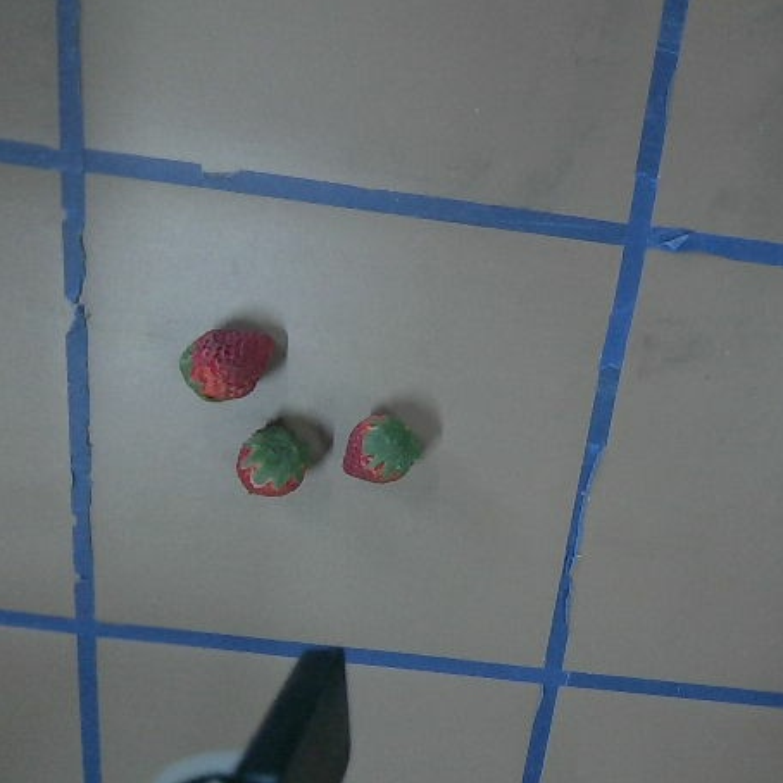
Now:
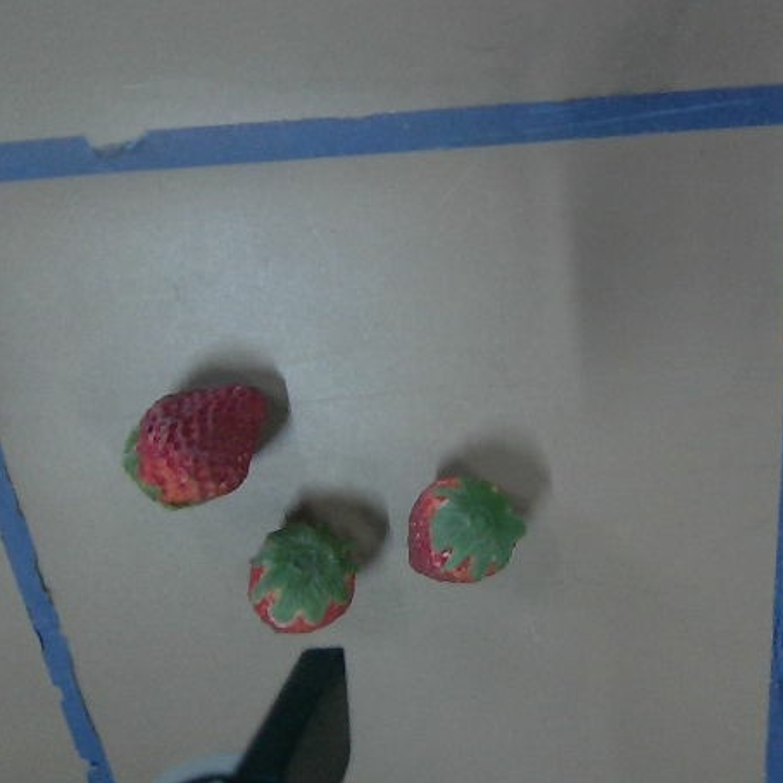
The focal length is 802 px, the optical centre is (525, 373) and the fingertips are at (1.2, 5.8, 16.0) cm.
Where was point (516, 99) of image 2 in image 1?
[464, 198]
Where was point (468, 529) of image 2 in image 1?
[387, 445]
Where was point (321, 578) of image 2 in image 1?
[288, 462]
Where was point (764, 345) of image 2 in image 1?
[585, 371]
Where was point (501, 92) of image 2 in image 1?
[456, 193]
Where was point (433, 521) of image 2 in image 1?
[366, 437]
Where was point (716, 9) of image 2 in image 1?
[585, 174]
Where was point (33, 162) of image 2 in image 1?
[163, 172]
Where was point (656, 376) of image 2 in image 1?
[518, 378]
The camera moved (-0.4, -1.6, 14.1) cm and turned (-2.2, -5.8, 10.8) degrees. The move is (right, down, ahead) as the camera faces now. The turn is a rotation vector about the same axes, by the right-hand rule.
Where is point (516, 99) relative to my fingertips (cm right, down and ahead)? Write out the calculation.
Same point in image 1: (464, 198)
Lens distortion: small
With the camera's turn undone = (464, 198) rotated by (2.2, 5.8, -10.8) degrees = (510, 174)
Parallax in y = 174 - 99 = 75 px
Pixels from centre = 174 - 373 = -199 px
Depth = (focal length × move down - pixels from centre × move ahead) / parallax = (802 × (-1.6) - (-199) × 14.1) / 75 = (-1283.2 - (-2805.9)) / 75 = 1522.7 / 75 = 20.3 cm
Right of the camera = (x - centre x) × depth / focal length = (516 - 525) × 20.3 / 802 = -0.2 cm
Down from the camera = (y - centre y) × depth / focal length = (99 - 373) × 20.3 / 802 = -6.9 cm
From the fingertips = (right, down, depth) - fingertips = (-0.2, -6.9, 20.3) - (1.2, 5.8, 16.0) = (-1.4, -12.7, 4.3) cm
Is that point where the fingertips would close? no
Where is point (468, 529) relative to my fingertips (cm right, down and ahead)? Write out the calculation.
Same point in image 1: (387, 445)
Lens distortion: small
With the camera's turn undone = (387, 445) rotated by (2.2, 5.8, -10.8) degrees = (482, 430)
Parallax in y = 430 - 529 = -99 px
Pixels from centre = 430 - 373 = 57 px
Depth = (focal length × move down - pixels from centre × move ahead) / parallax = (802 × (-1.6) - 57 × 14.1) / (-99) = (-1283.2 - 803.7) / (-99) = -2086.9 / (-99) = 21.1 cm
Right of the camera = (x - centre x) × depth / focal length = (468 - 525) × 21.1 / 802 = -1.5 cm
Down from the camera = (y - centre y) × depth / focal length = (529 - 373) × 21.1 / 802 = 4.1 cm
From the fingertips = (right, down, depth) - fingertips = (-1.5, 4.1, 21.1) - (1.2, 5.8, 16.0) = (-2.7, -1.7, 5.1) cm
Is that point where the fingertips would close? no
